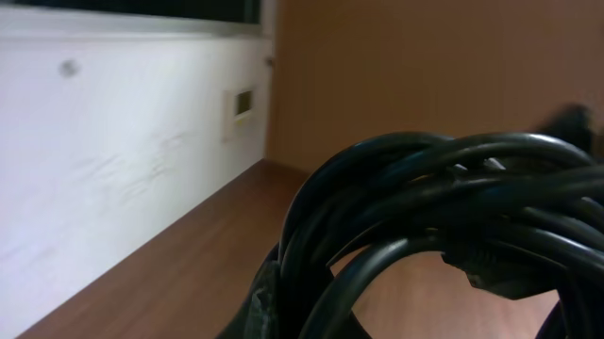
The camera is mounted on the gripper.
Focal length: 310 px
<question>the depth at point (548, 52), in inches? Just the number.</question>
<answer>25.3</answer>
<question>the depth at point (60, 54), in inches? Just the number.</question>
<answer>14.1</answer>
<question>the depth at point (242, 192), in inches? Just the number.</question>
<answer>31.4</answer>
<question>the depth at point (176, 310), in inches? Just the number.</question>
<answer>18.4</answer>
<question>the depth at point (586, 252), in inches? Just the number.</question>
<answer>2.8</answer>
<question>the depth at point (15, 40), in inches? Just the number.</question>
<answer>12.5</answer>
